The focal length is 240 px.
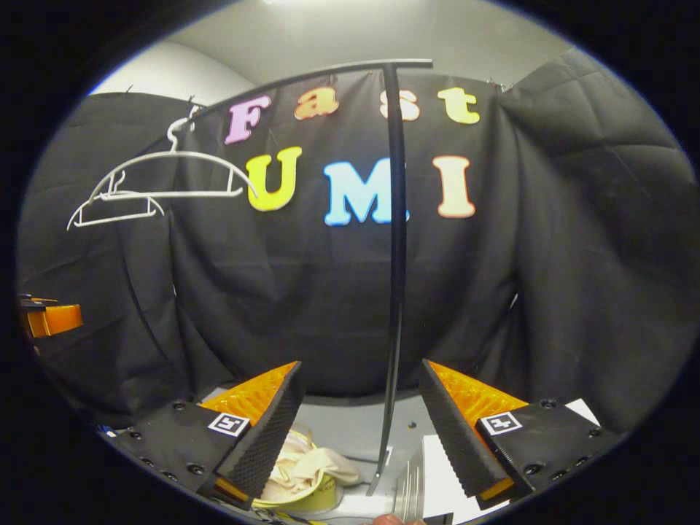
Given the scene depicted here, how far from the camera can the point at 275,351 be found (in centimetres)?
108.1

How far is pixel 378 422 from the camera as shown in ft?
3.107

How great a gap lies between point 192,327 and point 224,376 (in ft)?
1.511

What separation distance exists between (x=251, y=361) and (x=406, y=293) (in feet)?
3.072

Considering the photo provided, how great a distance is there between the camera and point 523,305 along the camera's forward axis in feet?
2.572

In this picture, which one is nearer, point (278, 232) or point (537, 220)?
point (537, 220)

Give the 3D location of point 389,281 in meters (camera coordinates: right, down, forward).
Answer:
(0.172, 0.091, 0.992)

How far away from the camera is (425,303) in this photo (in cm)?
100.2

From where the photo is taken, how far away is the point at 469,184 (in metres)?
0.871

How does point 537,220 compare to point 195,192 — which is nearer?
point 537,220

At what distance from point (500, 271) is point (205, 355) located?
1.720 metres

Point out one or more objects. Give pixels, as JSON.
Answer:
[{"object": "white sheet", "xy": [441, 473]}]

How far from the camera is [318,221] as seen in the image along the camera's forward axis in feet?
3.186

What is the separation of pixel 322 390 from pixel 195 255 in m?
1.085

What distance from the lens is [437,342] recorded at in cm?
106.1

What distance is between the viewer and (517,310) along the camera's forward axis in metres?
0.848

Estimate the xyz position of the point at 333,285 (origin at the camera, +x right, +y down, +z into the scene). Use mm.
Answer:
(-72, 114, 1012)

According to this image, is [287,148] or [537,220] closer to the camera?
[537,220]
